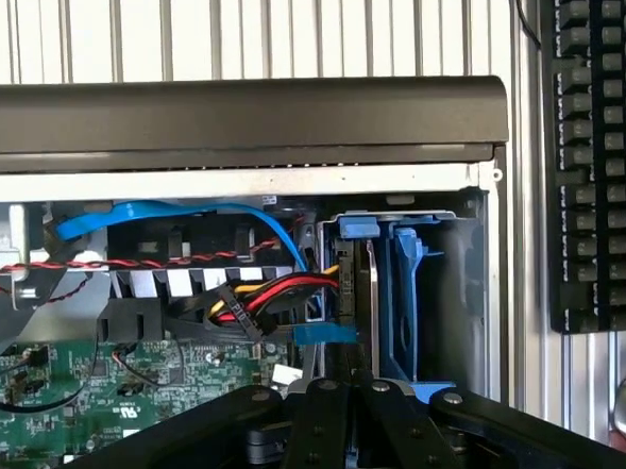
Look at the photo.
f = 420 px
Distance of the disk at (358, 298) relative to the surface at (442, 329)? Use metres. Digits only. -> 0.074
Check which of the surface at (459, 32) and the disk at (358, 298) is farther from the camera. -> surface at (459, 32)
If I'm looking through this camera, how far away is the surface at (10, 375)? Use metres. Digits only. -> 0.314
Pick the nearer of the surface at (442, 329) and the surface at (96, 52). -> surface at (442, 329)
